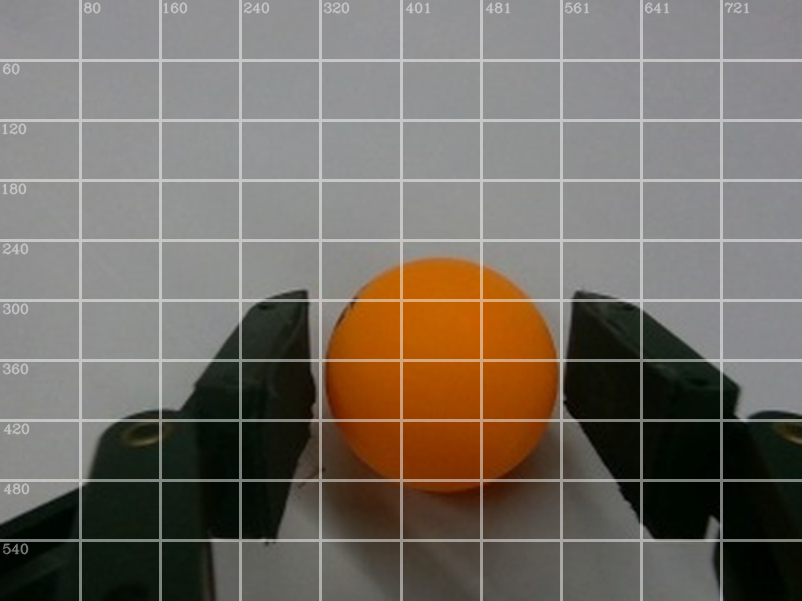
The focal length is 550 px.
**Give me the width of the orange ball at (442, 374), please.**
I'd estimate 3.5 cm.

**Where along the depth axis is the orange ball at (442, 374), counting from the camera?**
7.6 cm.

